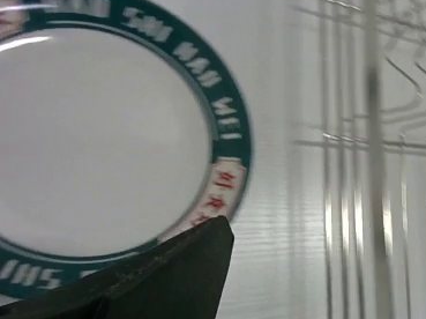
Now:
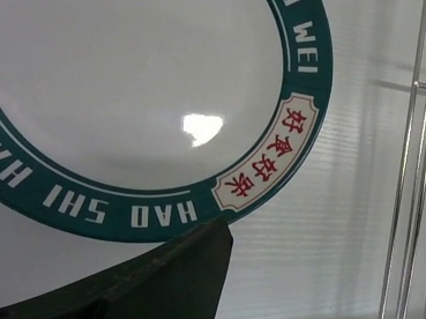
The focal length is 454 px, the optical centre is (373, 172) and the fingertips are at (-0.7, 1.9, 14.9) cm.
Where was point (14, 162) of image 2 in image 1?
out of view
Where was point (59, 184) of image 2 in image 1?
[15, 259]
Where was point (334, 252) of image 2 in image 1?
[280, 295]
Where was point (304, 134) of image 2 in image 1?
[235, 190]
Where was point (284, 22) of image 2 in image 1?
[207, 100]
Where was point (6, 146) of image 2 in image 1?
out of view
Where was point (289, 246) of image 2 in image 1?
[237, 296]
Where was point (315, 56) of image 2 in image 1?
[237, 124]
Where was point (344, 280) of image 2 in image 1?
out of view
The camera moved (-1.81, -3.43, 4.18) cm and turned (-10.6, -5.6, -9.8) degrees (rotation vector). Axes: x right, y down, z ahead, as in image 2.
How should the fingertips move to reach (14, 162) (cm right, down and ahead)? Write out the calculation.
Match in image 1: out of view, so can't triangulate
Depth ~ 19.1 cm
Right of the camera ~ -15.3 cm
Down from the camera ~ -0.4 cm
From the fingertips = (right, down, depth) - fingertips = (-15.3, -0.4, 19.1) - (-0.7, 1.9, 14.9) = (-14.6, -2.3, 4.2) cm
If I closed now, would that point be between the fingertips? no
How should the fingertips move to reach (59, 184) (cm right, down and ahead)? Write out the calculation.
Match in image 1: (15, 259)
Lens distortion: small
Corrected for the turn = (15, 259) rotated by (10.6, 5.6, 9.8) degrees = (82, 118)
Parallax in y = 118 - 184 = -66 px
Pixels from centre = 118 - 172 = -54 px
Depth = (focal length * move down - pixels from centre * move ahead) / parallax = (454 * (-3.43) - (-54) * 4.18) / (-66) = (-1557.22 - (-225.72)) / (-66) = -1331.5 / (-66) = 20.2 cm
Right of the camera ~ -14.2 cm
Down from the camera ~ 0.5 cm
From the fingertips = (right, down, depth) - fingertips = (-14.2, 0.5, 20.2) - (-0.7, 1.9, 14.9) = (-13.5, -1.4, 5.3) cm
If I closed now, would that point be between the fingertips? no
